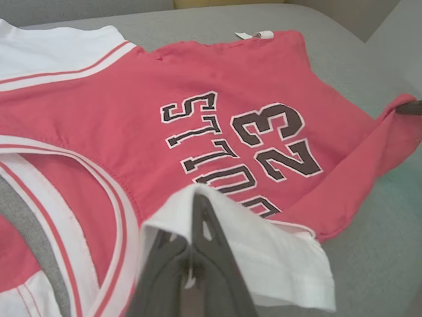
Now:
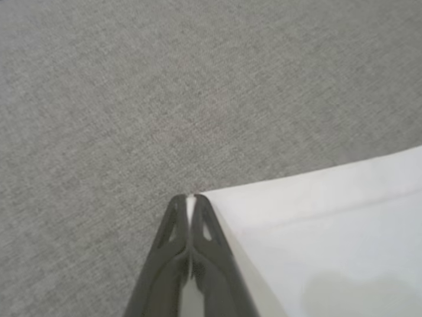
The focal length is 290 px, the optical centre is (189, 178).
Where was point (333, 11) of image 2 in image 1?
[156, 44]
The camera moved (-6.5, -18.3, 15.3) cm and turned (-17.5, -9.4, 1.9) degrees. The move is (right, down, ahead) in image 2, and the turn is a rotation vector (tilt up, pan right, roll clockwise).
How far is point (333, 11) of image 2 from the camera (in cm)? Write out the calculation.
Same point in image 1: (156, 44)
Lens distortion: small
With the camera's turn undone = (156, 44) rotated by (17.5, 9.4, -1.9) degrees = (195, -84)
Disparity in x = 195 - 333 = -138 px
Pixels from centre = 195 - 189 = 6 px
Depth = (focal length * move right - pixels from centre * move ahead) / disparity = (290 * (-6.5) - 6 * 15.3) / (-138) = (-1885 - 91.8) / (-138) = -1976.8 / (-138) = 14.3 cm
